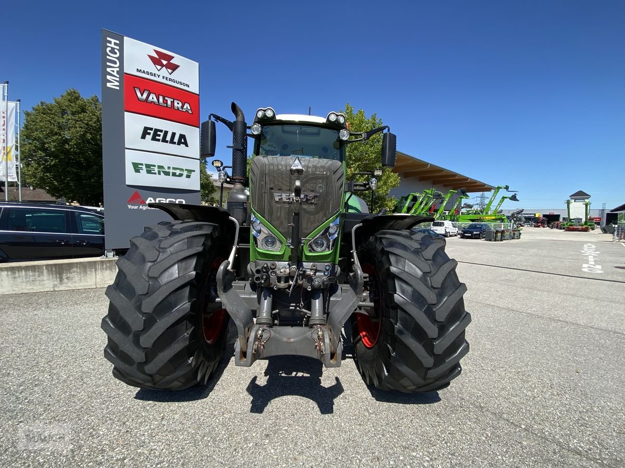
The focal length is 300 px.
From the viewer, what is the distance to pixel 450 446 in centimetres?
205

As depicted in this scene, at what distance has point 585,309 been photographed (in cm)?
566

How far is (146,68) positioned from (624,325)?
9979mm

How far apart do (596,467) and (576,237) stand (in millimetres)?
38331

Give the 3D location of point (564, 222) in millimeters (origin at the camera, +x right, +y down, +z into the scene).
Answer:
(49328, -2291, 59281)

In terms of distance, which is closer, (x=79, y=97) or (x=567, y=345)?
(x=567, y=345)

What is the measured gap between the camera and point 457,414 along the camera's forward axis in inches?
95.3

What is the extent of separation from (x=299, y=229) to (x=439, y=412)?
186 centimetres

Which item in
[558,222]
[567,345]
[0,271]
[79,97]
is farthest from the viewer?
[558,222]

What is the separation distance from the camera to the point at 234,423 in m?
2.21

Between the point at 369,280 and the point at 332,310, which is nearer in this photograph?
the point at 332,310

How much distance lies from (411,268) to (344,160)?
1603 mm

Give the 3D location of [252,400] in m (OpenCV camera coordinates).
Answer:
(-0.49, 1.37, 2.49)

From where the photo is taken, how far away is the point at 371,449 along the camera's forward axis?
6.58 feet

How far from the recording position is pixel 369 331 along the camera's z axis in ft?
10.4

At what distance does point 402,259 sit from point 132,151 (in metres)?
6.34

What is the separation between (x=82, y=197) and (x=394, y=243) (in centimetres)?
2672

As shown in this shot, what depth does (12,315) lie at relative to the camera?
4.50 metres

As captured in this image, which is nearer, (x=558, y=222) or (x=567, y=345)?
(x=567, y=345)

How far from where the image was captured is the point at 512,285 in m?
7.74

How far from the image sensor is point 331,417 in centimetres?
232

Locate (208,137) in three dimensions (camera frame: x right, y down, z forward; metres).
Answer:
(-1.20, -1.12, 3.49)

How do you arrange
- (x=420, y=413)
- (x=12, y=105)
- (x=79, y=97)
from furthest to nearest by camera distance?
(x=79, y=97) → (x=12, y=105) → (x=420, y=413)
